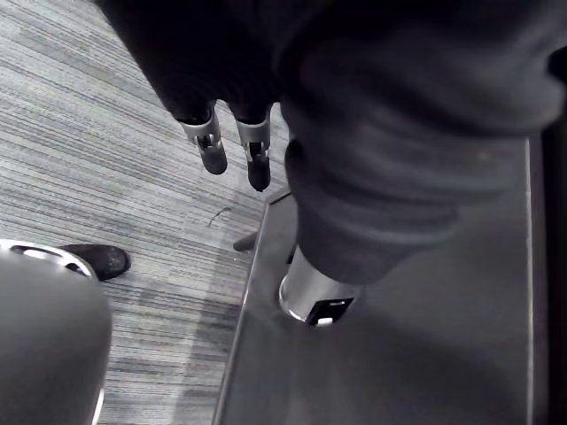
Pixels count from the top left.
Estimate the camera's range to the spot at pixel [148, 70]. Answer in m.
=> Along the camera's viewing axis, the spot at pixel [148, 70] is 0.080 m out.
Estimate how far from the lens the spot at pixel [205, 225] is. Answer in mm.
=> From the viewpoint of this photo, the spot at pixel [205, 225] is 591 mm away.
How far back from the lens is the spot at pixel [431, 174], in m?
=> The range from the camera to the spot at pixel [431, 174] is 0.060 m.
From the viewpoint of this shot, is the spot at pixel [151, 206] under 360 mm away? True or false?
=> False
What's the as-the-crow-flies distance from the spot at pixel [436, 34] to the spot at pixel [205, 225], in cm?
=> As the crow flies, the spot at pixel [436, 34] to the spot at pixel [205, 225] is 58.7 cm.
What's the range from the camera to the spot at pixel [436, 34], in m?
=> The camera is separated from the spot at pixel [436, 34] by 0.043 m.
